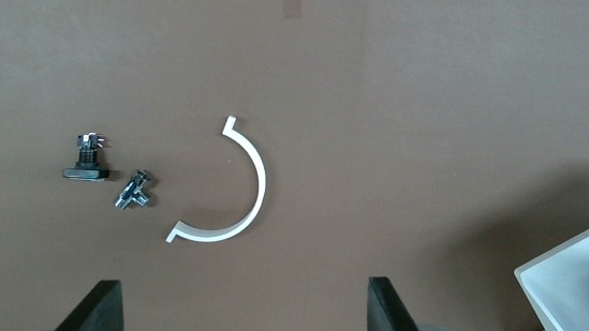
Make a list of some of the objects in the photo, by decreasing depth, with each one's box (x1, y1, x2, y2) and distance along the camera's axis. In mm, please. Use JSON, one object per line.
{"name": "white curved plastic part", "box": [166, 116, 266, 243], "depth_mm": 573}
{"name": "black mechanical part", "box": [115, 170, 150, 210], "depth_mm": 570}
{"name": "black mechanical part", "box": [63, 133, 109, 181], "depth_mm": 558}

